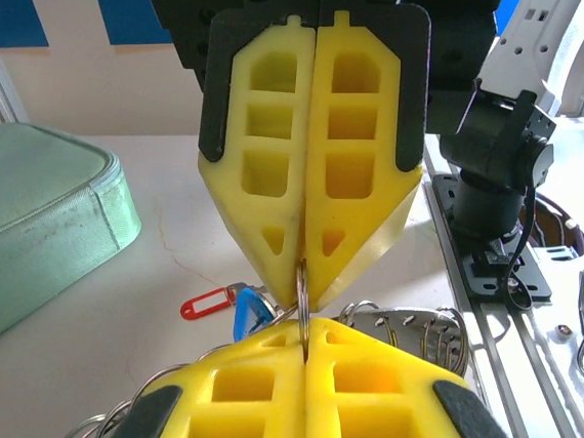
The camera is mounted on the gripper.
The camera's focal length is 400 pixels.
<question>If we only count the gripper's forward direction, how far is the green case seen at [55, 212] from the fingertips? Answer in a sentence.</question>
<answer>Ignoring sideways offset, the green case is ahead of the fingertips along the approach axis by 23.8 cm.</answer>
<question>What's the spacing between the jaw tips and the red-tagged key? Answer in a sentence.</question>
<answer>From the end effector fingertips to the red-tagged key it is 28.5 cm.</answer>
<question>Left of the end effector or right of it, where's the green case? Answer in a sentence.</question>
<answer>To line up with the green case, the gripper must shift left.</answer>
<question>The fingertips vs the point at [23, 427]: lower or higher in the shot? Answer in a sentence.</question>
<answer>The fingertips are higher in the shot.</answer>
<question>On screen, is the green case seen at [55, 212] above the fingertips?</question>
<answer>Yes.</answer>
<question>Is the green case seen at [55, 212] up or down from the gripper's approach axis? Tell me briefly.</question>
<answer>Shift down.</answer>
